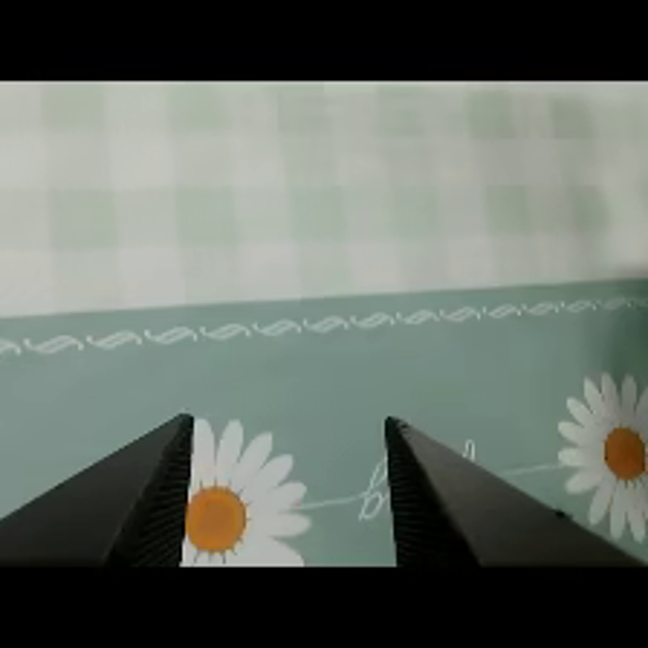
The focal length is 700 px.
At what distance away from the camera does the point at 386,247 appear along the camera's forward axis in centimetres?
49.2

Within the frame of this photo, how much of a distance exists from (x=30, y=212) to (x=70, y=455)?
0.149m

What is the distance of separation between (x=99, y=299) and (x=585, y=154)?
15.84 inches

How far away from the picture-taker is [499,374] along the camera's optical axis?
497mm

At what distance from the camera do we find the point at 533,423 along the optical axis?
1.630 ft

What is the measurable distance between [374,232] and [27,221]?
0.229 m

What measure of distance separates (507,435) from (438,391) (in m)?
0.060

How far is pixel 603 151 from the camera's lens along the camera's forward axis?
1.879 feet

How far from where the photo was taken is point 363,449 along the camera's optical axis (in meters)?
0.454

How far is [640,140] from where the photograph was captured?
58.9cm

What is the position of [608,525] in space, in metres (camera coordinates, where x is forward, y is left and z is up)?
(0.498, -0.220, -0.136)

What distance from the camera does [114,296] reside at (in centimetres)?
42.6

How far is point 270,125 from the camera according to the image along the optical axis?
483mm

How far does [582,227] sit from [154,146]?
1.097 feet

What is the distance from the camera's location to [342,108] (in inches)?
19.86

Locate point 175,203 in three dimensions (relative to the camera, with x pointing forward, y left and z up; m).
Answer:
(0.450, 0.082, 0.085)

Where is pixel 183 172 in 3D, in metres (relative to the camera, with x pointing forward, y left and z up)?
(0.456, 0.078, 0.107)

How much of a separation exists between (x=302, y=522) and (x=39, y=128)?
0.295 m
